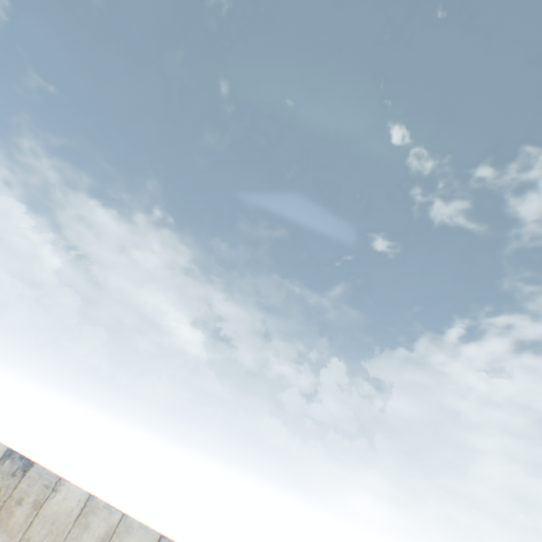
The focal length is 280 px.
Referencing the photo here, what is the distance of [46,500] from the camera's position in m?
7.85

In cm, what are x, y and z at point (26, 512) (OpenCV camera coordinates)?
(-664, 652, 775)

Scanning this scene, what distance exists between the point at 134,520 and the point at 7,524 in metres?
3.71

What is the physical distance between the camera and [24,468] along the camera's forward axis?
8539mm

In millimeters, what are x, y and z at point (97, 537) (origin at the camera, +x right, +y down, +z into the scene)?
(-4323, 6584, 7073)

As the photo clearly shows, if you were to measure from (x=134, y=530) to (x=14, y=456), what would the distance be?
196 inches

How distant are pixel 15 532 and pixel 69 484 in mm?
1457

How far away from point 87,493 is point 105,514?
84 centimetres

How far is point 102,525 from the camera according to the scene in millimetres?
7205

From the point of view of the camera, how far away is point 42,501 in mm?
7844

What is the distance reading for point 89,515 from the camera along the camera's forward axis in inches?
291

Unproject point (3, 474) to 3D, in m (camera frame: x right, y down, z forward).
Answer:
(-8.03, 6.05, 8.55)

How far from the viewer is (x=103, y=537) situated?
7048mm

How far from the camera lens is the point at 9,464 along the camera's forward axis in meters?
8.70

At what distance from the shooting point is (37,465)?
8511mm

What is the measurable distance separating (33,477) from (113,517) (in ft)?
10.2

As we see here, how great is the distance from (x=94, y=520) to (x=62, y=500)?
1252mm

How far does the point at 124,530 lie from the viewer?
7046mm
